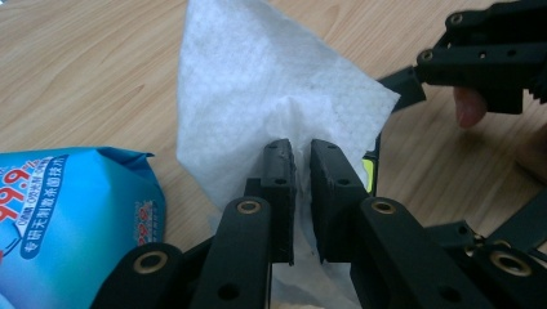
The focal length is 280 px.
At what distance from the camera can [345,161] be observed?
0.086 meters

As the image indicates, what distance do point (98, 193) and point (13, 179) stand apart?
29mm

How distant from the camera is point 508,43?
130 millimetres

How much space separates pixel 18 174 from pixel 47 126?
0.120 metres

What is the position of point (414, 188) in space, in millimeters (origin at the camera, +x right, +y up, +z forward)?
(84, -20, 167)

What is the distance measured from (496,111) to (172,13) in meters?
0.254

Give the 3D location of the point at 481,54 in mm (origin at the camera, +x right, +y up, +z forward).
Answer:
(92, 44, 123)

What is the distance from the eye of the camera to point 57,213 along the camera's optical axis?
101 mm

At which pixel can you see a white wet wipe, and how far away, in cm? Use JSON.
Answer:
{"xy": [270, 89], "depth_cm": 10.4}

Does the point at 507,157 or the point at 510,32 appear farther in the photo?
the point at 507,157

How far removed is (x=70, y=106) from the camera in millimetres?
207

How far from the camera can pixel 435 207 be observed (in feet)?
0.529

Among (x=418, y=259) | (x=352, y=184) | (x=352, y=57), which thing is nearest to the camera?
(x=418, y=259)

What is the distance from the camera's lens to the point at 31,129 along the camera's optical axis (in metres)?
0.199

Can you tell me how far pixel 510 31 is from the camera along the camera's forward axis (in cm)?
12.6

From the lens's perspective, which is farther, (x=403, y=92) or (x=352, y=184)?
(x=403, y=92)

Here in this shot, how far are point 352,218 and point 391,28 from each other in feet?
0.692

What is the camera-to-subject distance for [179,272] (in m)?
0.057
